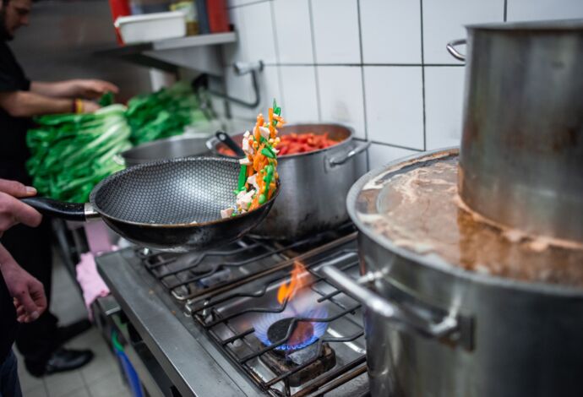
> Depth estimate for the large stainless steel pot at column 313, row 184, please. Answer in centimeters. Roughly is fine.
Around 155 centimeters
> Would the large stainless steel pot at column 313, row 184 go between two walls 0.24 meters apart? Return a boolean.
False
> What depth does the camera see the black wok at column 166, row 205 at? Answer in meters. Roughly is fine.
Around 1.43 meters
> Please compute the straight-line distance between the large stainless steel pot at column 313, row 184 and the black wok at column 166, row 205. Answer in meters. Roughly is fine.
Around 0.31 meters
